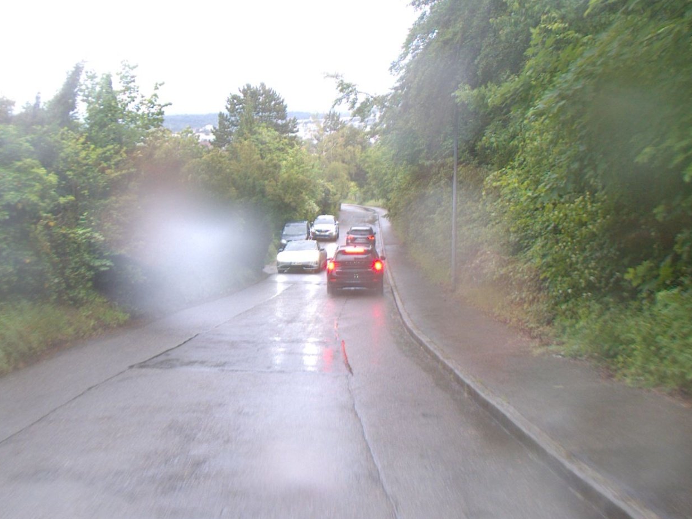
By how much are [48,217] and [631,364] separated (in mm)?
9315

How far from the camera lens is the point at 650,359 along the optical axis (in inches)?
360

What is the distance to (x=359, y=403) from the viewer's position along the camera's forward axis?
347 inches

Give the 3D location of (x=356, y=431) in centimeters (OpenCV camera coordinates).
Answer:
(8, 136, 750)

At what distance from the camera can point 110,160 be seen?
55.8 feet

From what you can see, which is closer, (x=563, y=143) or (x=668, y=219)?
(x=668, y=219)

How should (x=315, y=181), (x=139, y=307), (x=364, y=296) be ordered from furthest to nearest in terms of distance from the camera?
(x=315, y=181), (x=364, y=296), (x=139, y=307)

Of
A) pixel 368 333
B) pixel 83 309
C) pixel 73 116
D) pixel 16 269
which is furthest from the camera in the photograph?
pixel 73 116

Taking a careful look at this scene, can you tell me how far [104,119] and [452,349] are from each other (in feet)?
31.4

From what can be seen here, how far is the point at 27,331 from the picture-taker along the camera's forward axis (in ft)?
35.3

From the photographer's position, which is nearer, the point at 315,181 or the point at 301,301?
the point at 301,301

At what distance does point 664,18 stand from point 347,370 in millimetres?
5086

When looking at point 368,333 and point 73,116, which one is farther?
point 73,116

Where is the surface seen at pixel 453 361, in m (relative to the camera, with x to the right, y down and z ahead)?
(1.33, 1.21, 11.28)

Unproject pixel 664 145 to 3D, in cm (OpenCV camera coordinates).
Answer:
(313, -107, 903)

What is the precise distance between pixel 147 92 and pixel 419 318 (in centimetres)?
769

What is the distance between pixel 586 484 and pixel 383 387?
4.04 m

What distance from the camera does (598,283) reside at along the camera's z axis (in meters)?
12.9

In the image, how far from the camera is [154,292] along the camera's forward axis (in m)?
18.5

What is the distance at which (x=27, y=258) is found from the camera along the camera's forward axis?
39.6ft

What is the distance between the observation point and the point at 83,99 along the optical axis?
18.5 m

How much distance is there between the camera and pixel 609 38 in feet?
33.9

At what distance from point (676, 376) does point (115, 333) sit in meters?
8.67
